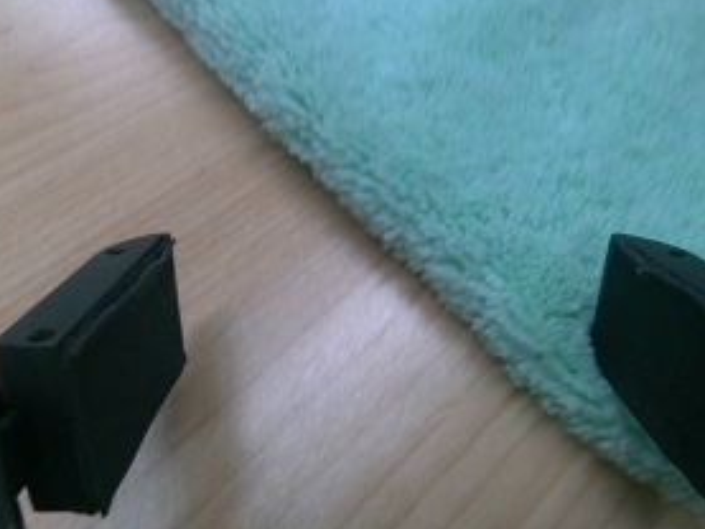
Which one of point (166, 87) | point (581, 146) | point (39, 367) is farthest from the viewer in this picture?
point (166, 87)

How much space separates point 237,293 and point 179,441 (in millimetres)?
31

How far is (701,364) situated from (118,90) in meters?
0.139

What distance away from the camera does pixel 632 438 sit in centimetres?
8.8

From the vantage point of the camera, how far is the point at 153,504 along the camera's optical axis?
96 mm

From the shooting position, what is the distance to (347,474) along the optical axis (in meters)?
0.098

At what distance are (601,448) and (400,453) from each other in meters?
0.035

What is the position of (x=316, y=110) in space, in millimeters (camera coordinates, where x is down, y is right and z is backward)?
(-32, -7, -116)

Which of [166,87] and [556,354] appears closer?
[556,354]

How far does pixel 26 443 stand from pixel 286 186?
75mm

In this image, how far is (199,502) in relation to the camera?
0.097 m

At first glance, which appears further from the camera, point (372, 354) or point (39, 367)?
point (372, 354)

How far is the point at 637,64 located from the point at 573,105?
22mm

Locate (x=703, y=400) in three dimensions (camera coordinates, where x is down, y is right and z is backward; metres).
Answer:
(0.018, 0.046, -0.072)

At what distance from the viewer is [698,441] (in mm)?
73

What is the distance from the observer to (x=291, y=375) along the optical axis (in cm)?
10.7

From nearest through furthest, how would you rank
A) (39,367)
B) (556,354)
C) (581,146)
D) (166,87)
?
(39,367)
(556,354)
(581,146)
(166,87)

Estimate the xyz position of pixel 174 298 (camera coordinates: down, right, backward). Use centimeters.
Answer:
(0.6, -3.0, -9.2)

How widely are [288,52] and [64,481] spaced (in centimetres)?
9.9

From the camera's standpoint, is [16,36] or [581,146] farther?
[16,36]

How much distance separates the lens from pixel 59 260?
4.69 inches

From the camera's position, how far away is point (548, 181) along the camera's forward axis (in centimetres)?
10.9

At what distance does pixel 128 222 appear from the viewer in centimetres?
12.3
